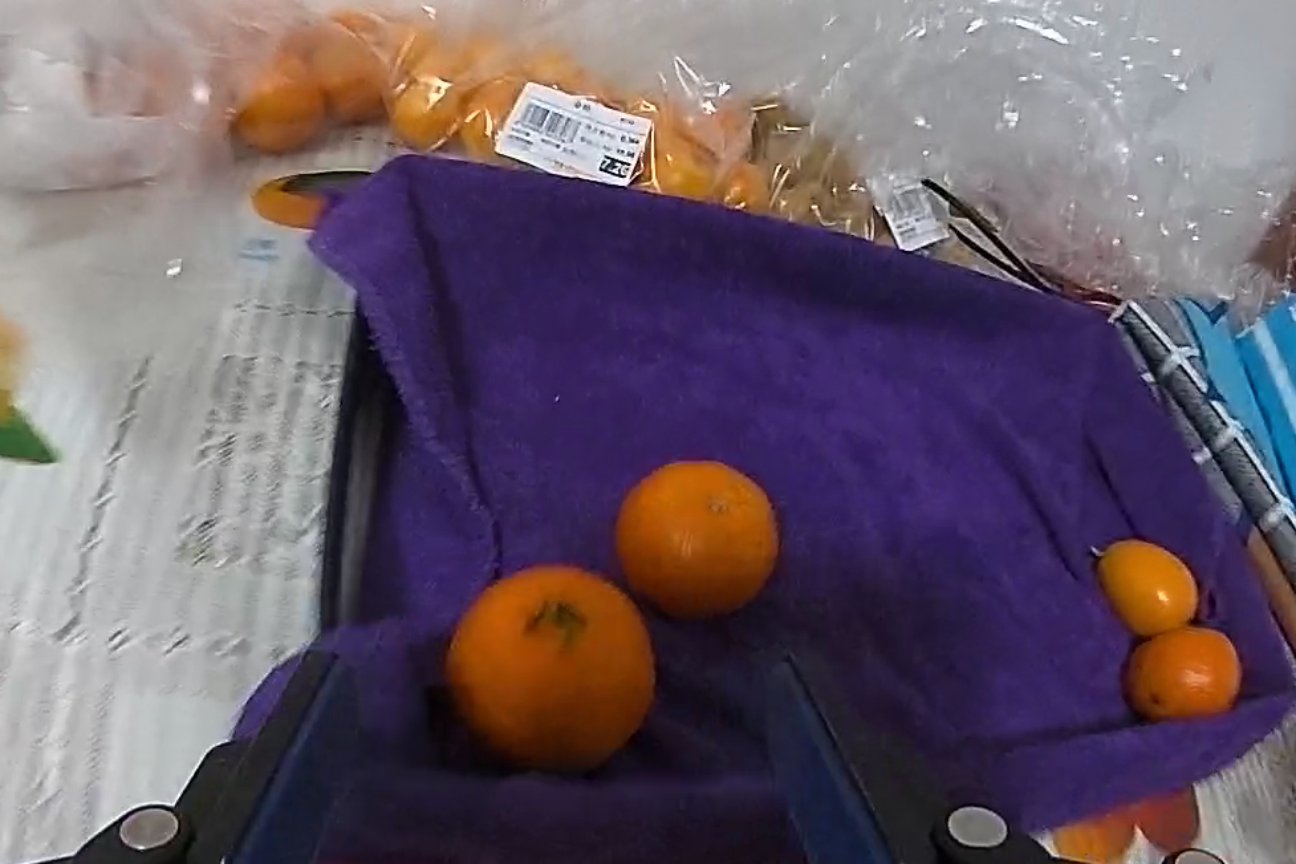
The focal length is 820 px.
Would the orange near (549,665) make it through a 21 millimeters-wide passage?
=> no
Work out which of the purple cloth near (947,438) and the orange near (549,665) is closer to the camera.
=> the orange
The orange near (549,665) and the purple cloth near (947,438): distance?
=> approx. 199 millimeters
